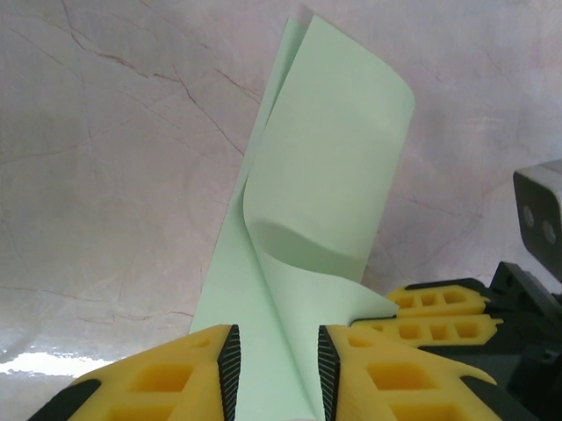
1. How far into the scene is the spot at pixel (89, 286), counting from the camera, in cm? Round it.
12 cm
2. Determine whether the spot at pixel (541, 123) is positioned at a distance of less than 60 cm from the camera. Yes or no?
Yes
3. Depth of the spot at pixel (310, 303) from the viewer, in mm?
160 mm
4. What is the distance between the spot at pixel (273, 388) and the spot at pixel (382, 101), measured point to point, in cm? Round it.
17 cm
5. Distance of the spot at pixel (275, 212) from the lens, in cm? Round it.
16 cm
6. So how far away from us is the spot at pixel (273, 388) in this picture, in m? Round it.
0.18 m
